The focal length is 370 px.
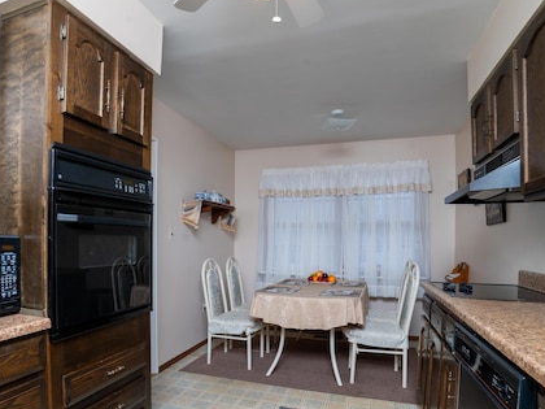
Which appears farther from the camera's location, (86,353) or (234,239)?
(234,239)

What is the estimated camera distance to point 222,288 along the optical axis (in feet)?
12.3

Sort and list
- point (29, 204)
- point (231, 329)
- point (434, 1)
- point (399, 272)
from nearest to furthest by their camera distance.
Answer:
point (29, 204), point (434, 1), point (231, 329), point (399, 272)

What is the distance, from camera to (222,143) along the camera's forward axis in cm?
479

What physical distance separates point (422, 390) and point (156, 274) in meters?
2.19

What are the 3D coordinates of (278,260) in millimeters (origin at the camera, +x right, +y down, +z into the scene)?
(48, 747, 4945)

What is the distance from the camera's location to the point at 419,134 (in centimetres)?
473

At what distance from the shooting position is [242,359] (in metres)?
3.58

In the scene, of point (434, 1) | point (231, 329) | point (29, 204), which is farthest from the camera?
point (231, 329)

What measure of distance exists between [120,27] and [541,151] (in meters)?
1.95

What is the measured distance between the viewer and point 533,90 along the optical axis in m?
1.75

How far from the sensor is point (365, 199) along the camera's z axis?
4.83 metres

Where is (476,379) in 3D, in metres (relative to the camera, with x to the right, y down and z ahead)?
(0.70, 0.62, 1.40)

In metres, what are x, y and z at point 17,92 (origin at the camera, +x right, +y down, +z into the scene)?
(-1.12, -0.49, 1.50)

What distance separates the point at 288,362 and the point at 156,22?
3064 mm

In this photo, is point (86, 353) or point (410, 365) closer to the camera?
point (86, 353)

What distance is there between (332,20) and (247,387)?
8.69ft

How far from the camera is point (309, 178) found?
4.98 meters

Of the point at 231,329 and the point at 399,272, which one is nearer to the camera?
the point at 231,329

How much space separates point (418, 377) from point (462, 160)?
2561mm

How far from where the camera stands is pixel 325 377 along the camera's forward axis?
10.6 feet

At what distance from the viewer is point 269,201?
508 centimetres

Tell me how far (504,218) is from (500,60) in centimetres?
125
